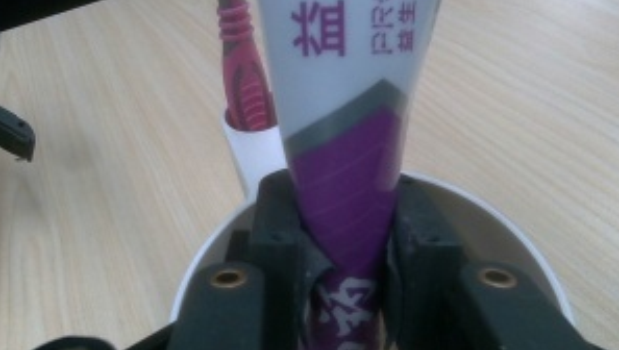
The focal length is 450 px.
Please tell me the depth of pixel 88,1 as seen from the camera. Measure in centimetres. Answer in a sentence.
Measured from the camera, pixel 88,1 is 48.7 centimetres away.
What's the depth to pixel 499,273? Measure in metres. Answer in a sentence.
The depth of pixel 499,273 is 0.072 metres.
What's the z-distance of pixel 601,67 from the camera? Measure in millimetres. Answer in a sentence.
From the viewpoint of this photo, pixel 601,67 is 291 millimetres away.
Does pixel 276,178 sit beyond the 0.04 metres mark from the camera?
Yes
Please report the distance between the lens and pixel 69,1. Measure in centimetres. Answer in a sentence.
From the viewpoint of this photo, pixel 69,1 is 48.0 centimetres away.
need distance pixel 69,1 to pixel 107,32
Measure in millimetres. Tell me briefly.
Straight-line distance, pixel 69,1 to pixel 107,32: 147 millimetres.
